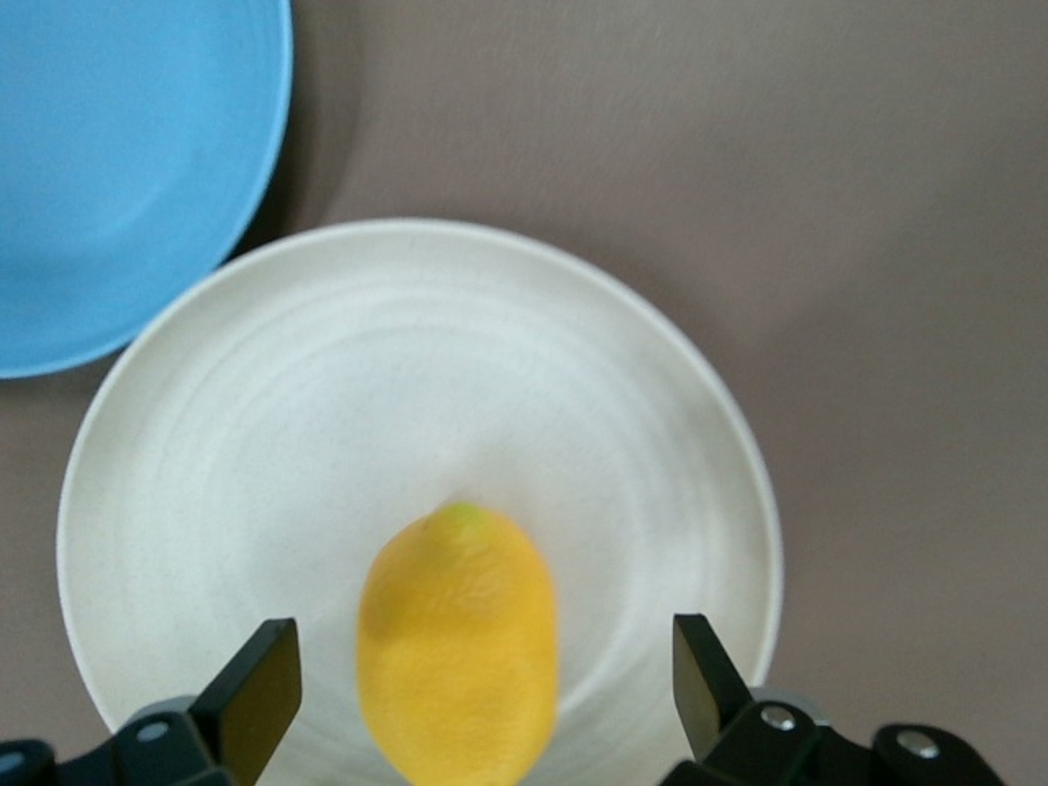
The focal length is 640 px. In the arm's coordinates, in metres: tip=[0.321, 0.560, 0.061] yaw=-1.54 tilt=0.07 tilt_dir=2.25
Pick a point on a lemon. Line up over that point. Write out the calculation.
Lemon: pixel (456, 623)
Spot straight below the gripper: (494, 589)
Gap right in the image ≈ -0.010 m
Gap up in the image ≈ -0.008 m
Image right, in the arm's axes = (cos(yaw), sin(yaw)) = (cos(-1.54), sin(-1.54)) = (0.031, -1.000)
Image up, in the arm's axes = (-sin(yaw), cos(yaw)) = (1.000, 0.031)
Move = gap right × image right + gap up × image up = -0.010 × (0.031, -1.000) + (-0.008) × (1.000, 0.031) = (-0.008, 0.010) m
Goal = tip + move = (0.321, 0.560) + (-0.008, 0.010) = (0.313, 0.570) m
Length of the move = √((-0.008)² + 0.010²) = 0.013 m
Lined up already (within 0.02 m)? 0.013 < 0.02, so yes
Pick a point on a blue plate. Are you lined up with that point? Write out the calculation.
Blue plate: pixel (143, 107)
Spot straight below the gripper: (494, 589)
Gap right in the image ≈ -0.113 m
Gap up in the image ≈ 0.146 m
Image right, in the arm's axes = (cos(yaw), sin(yaw)) = (cos(-1.54), sin(-1.54)) = (0.031, -1.000)
Image up, in the arm's axes = (-sin(yaw), cos(yaw)) = (1.000, 0.031)
Move = gap right × image right + gap up × image up = -0.113 × (0.031, -1.000) + 0.146 × (1.000, 0.031) = (0.142, 0.118) m
Goal = tip + move = (0.321, 0.560) + (0.142, 0.118) = (0.463, 0.678) m
Length of the move = √(0.142² + 0.118²) = 0.185 m
Lined up (within 0.02 m)? 0.185 ≥ 0.02, so no
